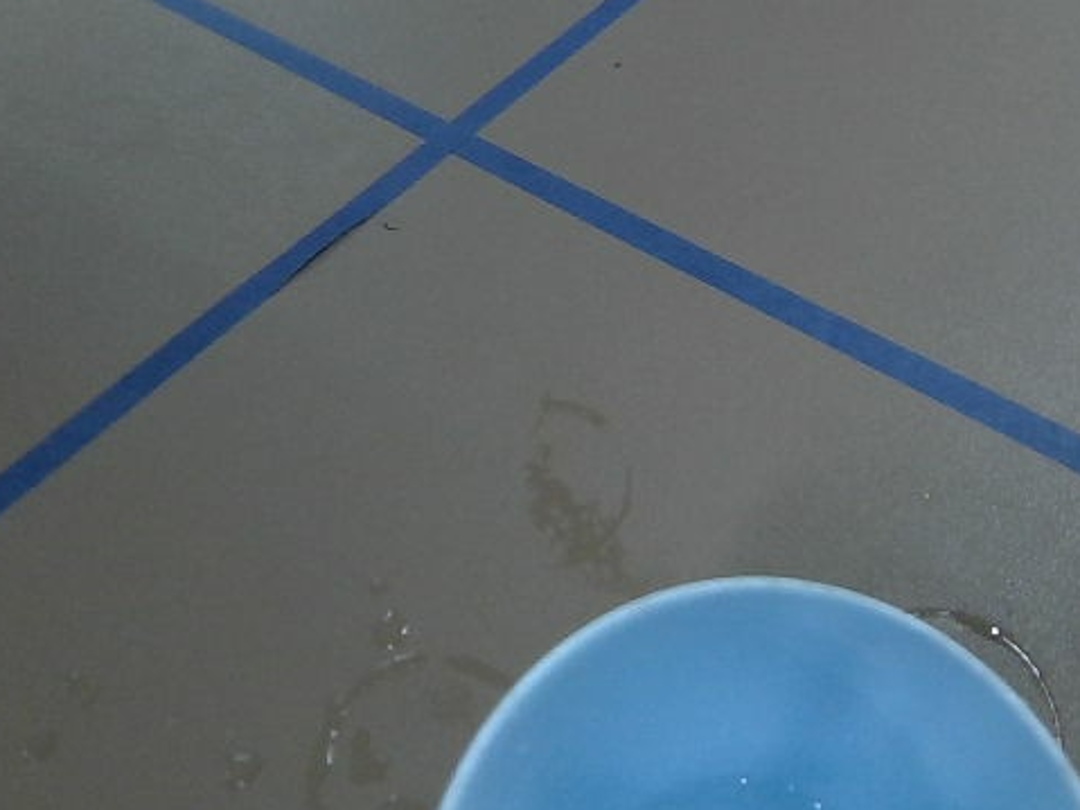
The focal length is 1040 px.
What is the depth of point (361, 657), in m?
0.216
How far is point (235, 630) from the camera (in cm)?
22.0
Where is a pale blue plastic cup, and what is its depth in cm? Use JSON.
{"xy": [736, 738], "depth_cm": 16.1}
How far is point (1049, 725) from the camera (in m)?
0.205
